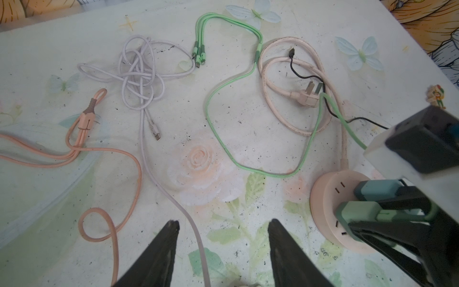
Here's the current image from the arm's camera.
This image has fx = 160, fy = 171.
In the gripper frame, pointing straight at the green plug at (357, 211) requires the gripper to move down.
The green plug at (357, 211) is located 18.7 cm from the end effector's fingertips.
